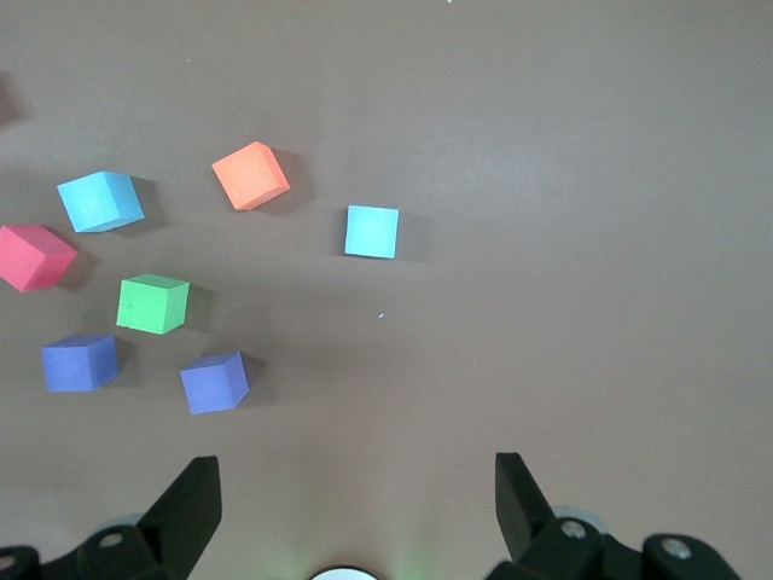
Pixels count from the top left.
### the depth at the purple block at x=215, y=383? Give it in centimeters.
about 59.3 centimeters

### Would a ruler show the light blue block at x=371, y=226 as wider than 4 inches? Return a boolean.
false

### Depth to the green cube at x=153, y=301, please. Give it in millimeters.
about 580 millimeters

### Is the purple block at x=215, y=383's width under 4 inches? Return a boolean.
true

